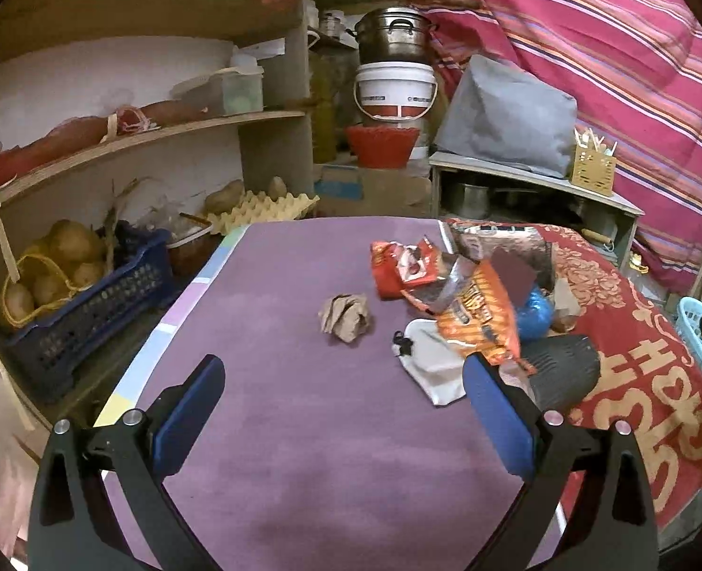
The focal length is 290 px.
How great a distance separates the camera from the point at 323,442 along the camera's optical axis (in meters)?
0.184

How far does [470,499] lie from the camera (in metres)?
0.139

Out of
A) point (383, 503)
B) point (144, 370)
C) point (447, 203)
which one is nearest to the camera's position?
point (383, 503)

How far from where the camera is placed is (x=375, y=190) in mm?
784

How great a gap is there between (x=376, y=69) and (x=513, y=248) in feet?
2.971

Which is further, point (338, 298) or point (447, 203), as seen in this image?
point (447, 203)

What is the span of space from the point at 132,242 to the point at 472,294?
593mm

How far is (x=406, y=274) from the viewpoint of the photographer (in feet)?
0.936

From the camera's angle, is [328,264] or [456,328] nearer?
[456,328]

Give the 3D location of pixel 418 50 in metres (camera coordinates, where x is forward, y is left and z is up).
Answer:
(0.757, -0.247, 0.816)

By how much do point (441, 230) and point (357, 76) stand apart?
80.1cm

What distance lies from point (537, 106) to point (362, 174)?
61.7 cm

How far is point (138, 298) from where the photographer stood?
385mm

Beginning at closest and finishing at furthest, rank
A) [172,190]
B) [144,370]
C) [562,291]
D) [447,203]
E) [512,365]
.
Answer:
1. [512,365]
2. [144,370]
3. [562,291]
4. [172,190]
5. [447,203]

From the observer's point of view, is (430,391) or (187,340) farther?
(187,340)

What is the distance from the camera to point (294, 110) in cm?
67.1

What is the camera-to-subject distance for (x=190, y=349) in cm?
25.8

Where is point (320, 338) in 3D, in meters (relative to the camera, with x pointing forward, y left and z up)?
(0.276, 0.029, -0.050)

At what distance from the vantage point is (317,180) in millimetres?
836

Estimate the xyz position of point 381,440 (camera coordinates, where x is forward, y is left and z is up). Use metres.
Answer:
(0.185, -0.022, -0.109)

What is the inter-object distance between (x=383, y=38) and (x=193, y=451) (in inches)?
44.86

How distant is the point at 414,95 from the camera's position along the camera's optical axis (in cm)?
83.9

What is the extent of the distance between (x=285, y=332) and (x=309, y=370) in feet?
0.188
